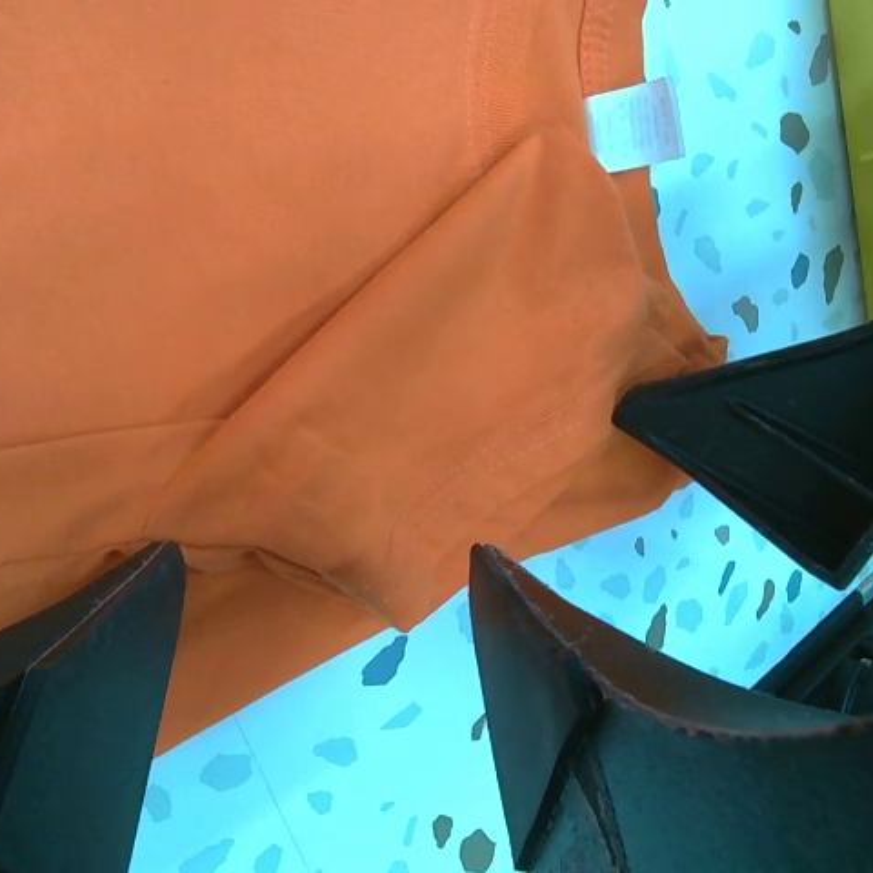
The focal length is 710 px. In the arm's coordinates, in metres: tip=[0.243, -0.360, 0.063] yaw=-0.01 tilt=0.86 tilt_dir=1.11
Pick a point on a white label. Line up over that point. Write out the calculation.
White label: pixel (635, 131)
Going straight down, the gripper lands at: (279, 535)
Gap right in the picture ≈ 0.130 m
Gap up in the picture ≈ 0.119 m
Picture right, in the arm's axes = (cos(yaw), sin(yaw)) = (cos(-0.01), sin(-0.01)) = (1.000, -0.010)
Picture up, in the arm's axes = (-sin(yaw), cos(yaw)) = (0.010, 1.000)
Move = gap right × picture right + gap up × picture up = 0.130 × (1.000, -0.010) + 0.119 × (0.010, 1.000) = (0.131, 0.118) m
Goal = tip + move = (0.243, -0.360) + (0.131, 0.118) = (0.374, -0.242) m
Length of the move = √(0.131² + 0.118²) = 0.176 m
Lined up before moving (within 0.02 m)? 0.176 ≥ 0.02, so no
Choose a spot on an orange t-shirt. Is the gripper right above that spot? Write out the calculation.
Orange t-shirt: pixel (280, 286)
Going straight down, the gripper lands at: (279, 535)
Gap right in the picture ≈ 0.009 m
Gap up in the picture ≈ 0.062 m
Picture right, in the arm's axes = (cos(yaw), sin(yaw)) = (cos(-0.01), sin(-0.01)) = (1.000, -0.010)
Picture up, in the arm's axes = (-sin(yaw), cos(yaw)) = (0.010, 1.000)
Move = gap right × picture right + gap up × picture up = 0.009 × (1.000, -0.010) + 0.062 × (0.010, 1.000) = (0.010, 0.062) m
Goal = tip + move = (0.243, -0.360) + (0.010, 0.062) = (0.253, -0.298) m
Length of the move = √(0.010² + 0.062²) = 0.063 m
Lined up (within 0.02 m)? 0.063 ≥ 0.02, so no
